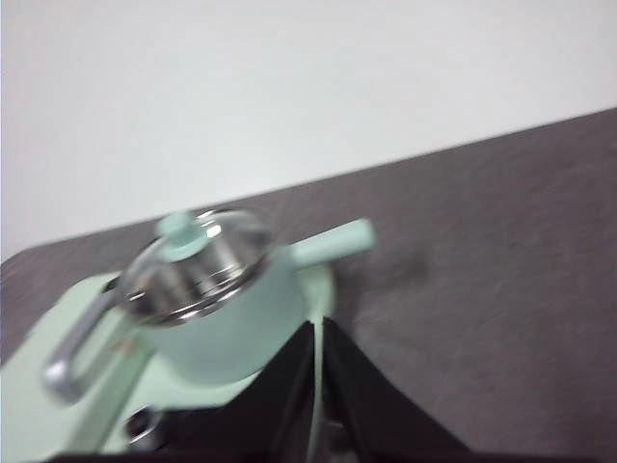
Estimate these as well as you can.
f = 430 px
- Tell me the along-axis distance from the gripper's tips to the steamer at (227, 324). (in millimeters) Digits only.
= 195
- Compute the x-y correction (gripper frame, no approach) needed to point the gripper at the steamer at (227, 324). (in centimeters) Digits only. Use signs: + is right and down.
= (-7, 13)
